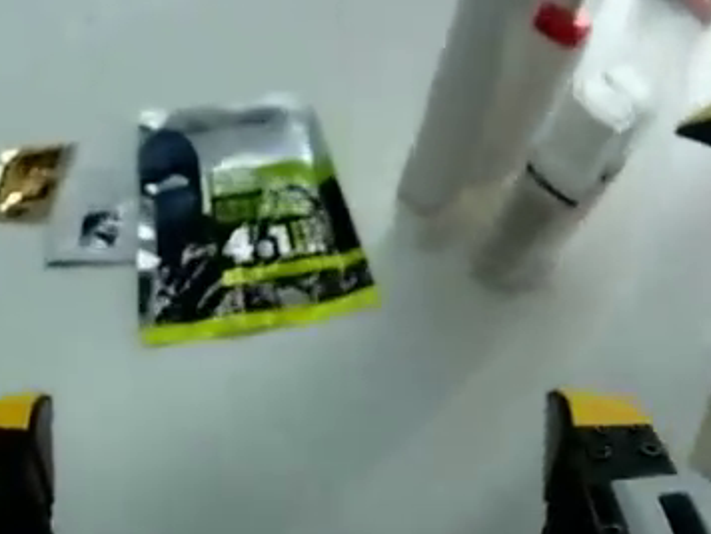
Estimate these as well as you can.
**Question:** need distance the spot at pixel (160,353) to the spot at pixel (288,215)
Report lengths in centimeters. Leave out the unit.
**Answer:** 10.1

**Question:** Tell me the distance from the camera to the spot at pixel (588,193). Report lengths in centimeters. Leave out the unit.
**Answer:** 16.0

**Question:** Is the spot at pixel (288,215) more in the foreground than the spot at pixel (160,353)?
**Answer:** Nope.

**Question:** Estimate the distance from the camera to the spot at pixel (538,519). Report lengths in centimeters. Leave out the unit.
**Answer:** 17.2

